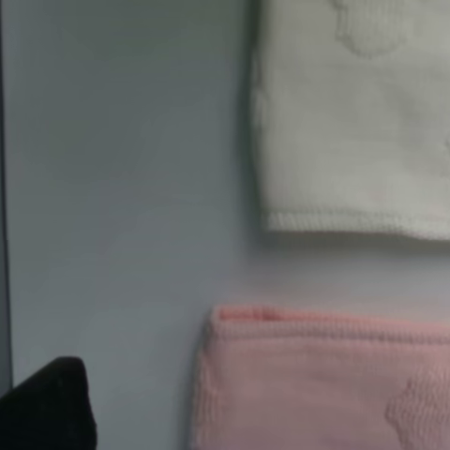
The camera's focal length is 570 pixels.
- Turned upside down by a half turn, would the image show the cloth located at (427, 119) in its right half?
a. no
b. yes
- a.
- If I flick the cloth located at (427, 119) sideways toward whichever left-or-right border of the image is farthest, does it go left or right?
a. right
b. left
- b.
